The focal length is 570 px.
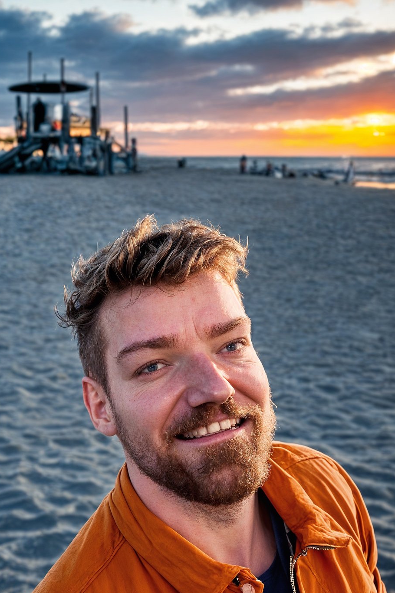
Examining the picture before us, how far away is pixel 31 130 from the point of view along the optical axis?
34518 mm

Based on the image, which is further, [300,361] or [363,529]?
[300,361]

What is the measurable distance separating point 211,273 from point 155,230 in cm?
32

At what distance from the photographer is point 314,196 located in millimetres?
26589

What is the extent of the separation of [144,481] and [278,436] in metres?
4.56

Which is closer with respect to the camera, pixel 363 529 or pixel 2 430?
pixel 363 529

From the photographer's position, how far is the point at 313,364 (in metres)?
8.33

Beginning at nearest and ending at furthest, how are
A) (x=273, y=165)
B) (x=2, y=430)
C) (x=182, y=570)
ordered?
(x=182, y=570) → (x=2, y=430) → (x=273, y=165)

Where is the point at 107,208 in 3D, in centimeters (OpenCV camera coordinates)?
(-318, -312, 1992)

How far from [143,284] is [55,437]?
4.55 meters

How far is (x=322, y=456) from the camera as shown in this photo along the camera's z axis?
7.94ft

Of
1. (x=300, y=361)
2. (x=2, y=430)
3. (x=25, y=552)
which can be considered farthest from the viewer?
(x=300, y=361)

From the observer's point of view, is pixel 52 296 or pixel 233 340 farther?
pixel 52 296

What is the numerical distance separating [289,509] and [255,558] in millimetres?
209

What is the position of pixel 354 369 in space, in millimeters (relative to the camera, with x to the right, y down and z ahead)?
(2246, 1036, 8168)

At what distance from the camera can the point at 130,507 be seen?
1892 millimetres

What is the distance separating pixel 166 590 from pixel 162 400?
0.57m

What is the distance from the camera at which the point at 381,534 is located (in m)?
4.78

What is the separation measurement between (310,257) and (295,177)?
2810 cm

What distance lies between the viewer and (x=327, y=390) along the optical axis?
746 cm

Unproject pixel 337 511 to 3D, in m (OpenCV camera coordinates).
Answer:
(0.54, 0.84, 2.24)

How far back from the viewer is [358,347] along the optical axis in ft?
29.7

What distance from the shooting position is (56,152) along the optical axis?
115ft
